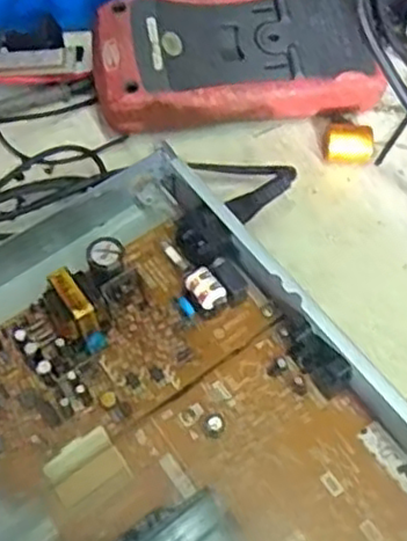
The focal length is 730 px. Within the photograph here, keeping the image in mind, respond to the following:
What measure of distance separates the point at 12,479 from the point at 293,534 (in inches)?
4.75

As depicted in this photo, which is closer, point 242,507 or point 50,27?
point 242,507

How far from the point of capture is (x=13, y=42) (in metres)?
0.44

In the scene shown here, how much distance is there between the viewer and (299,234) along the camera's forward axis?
1.325 feet

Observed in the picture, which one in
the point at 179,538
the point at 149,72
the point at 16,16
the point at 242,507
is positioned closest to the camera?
the point at 179,538

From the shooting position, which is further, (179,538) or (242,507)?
(242,507)

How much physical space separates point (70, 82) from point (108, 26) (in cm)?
5.1

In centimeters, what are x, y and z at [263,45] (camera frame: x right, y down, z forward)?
(3.6, -13.2, 41.5)

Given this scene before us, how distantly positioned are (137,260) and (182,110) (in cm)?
9.4

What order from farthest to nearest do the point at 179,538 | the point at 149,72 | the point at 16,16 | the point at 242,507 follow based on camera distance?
the point at 16,16 > the point at 149,72 > the point at 242,507 > the point at 179,538

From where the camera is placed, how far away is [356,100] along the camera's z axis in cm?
42.6

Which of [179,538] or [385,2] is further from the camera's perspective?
[385,2]

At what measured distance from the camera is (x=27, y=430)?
0.33 meters

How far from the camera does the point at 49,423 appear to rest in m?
0.33

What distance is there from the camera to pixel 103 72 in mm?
402

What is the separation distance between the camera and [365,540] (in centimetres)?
31.7

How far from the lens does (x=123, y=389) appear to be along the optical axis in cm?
34.0

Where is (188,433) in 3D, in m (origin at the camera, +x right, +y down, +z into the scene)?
(-0.007, 0.071, 0.334)

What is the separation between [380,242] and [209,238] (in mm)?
106

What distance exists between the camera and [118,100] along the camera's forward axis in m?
0.39

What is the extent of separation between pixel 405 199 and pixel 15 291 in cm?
22.2

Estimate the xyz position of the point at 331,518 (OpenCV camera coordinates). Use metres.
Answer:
(0.053, 0.102, 0.321)
